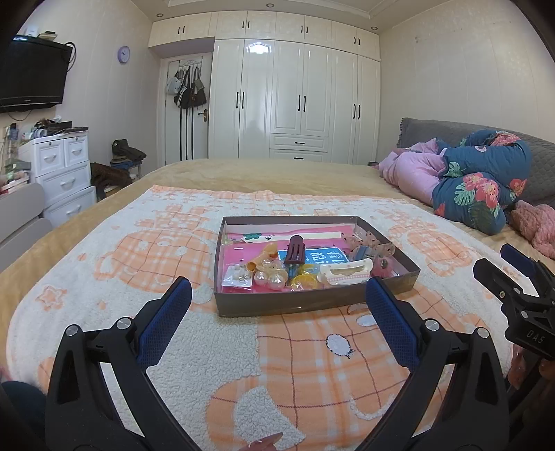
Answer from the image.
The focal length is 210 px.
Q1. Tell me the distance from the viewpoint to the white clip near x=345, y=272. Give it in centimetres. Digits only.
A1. 26.4

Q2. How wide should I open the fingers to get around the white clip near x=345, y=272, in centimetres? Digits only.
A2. 2.9

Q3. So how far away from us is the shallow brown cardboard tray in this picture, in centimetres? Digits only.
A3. 24.3

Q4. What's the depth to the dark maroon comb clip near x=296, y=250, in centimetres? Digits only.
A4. 35.5

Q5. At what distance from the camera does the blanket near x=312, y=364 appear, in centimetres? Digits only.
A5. 17.4

